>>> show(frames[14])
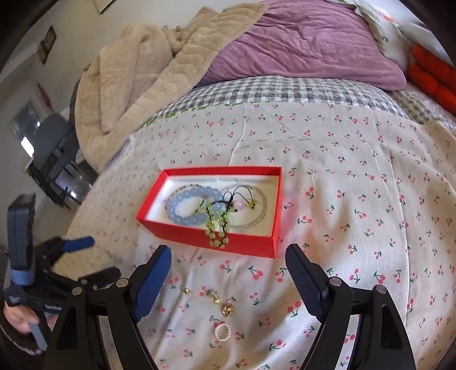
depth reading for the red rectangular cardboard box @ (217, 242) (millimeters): 158
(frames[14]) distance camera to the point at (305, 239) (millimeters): 189
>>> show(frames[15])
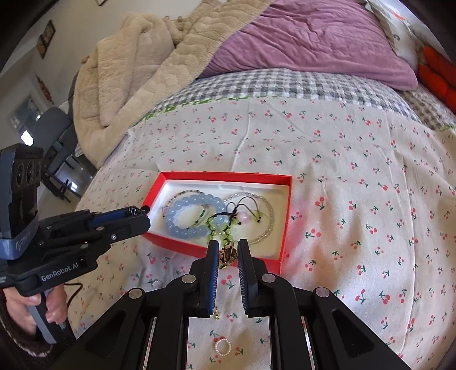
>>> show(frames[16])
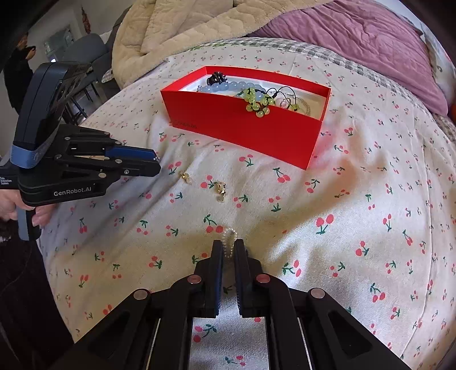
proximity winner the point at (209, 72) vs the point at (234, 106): point at (234, 106)
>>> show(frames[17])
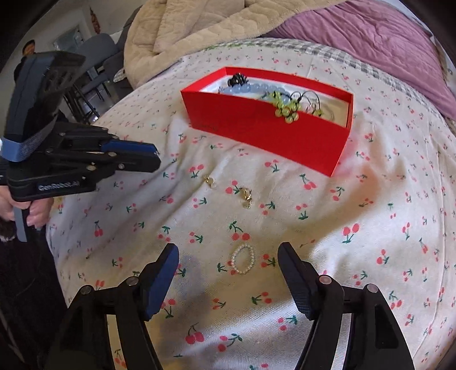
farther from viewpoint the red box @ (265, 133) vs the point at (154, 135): point at (154, 135)
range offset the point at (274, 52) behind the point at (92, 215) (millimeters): 126
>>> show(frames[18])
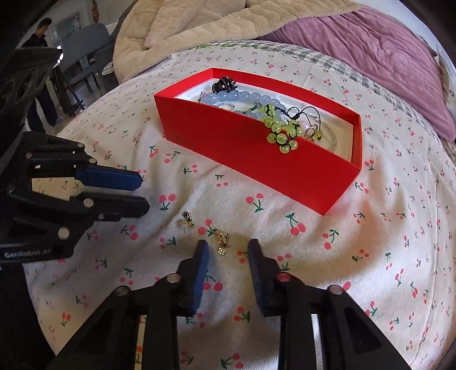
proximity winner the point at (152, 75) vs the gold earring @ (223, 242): gold earring @ (223, 242)
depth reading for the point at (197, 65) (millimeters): 297
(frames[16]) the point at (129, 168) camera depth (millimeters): 144
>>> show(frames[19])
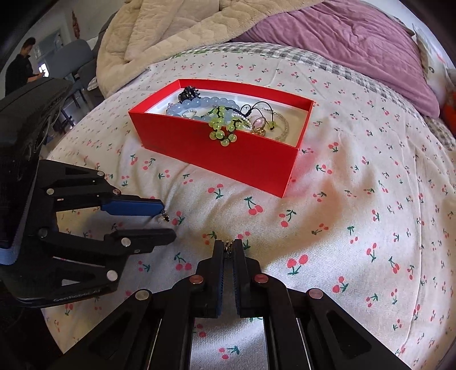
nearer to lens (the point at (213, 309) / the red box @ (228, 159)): point at (213, 309)
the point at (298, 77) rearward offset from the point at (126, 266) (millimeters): 134
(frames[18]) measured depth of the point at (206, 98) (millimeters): 151
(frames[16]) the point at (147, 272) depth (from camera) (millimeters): 118
